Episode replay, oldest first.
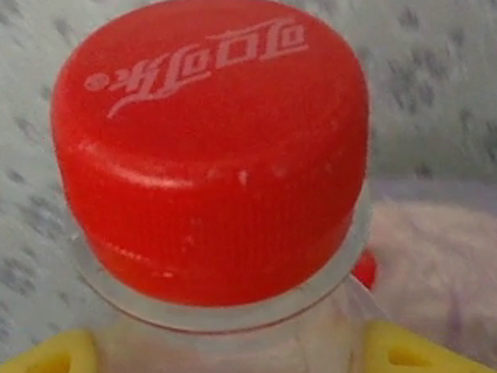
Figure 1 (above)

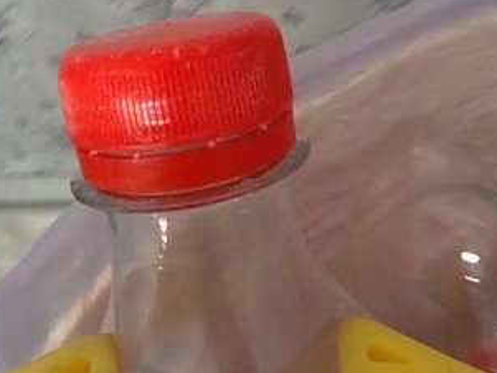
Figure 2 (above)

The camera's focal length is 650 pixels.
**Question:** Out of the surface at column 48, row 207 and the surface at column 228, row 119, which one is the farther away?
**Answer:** surface at column 48, row 207

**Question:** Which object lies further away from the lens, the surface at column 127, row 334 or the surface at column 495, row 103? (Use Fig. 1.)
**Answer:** surface at column 495, row 103

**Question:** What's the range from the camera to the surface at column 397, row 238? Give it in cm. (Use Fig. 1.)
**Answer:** 36.6

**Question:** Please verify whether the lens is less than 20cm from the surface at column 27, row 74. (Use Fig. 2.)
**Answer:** no

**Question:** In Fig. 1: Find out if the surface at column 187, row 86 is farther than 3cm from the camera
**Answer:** yes

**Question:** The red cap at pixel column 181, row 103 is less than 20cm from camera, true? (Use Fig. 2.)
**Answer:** yes

